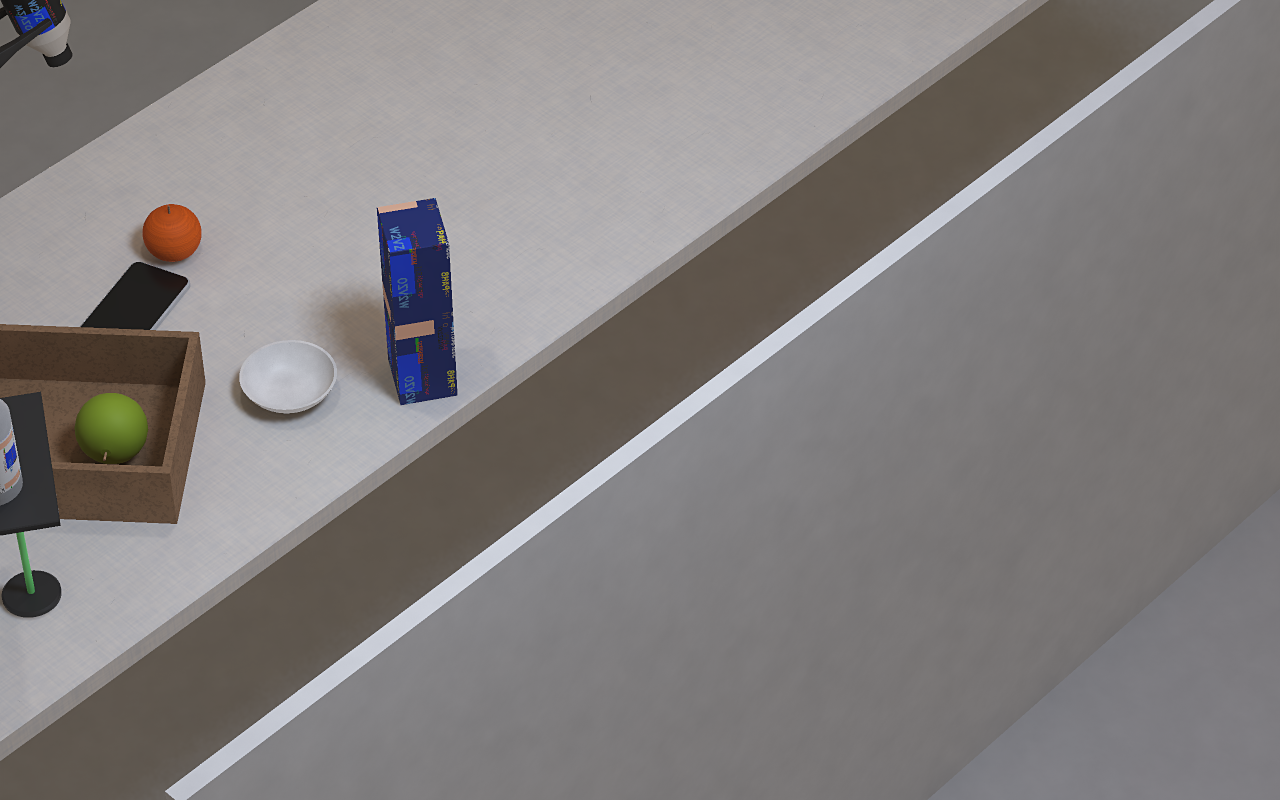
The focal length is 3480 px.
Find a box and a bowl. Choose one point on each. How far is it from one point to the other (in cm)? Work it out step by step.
Box: pixel (417, 300), depth ≈ 352.4 cm
Bowl: pixel (288, 376), depth ≈ 365.1 cm
Gap across the image ≈ 16.3 cm
Depth gap = 365.1 − 352.4 = 12.7 cm
Straight-line distance = √(gap across the image² + depth gap²) = √(16.3² + 12.7²) = 20.7 cm
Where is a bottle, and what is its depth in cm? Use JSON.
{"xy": [49, 37], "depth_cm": 377.5}
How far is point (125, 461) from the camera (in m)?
3.550
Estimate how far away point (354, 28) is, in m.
4.051
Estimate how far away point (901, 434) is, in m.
3.619
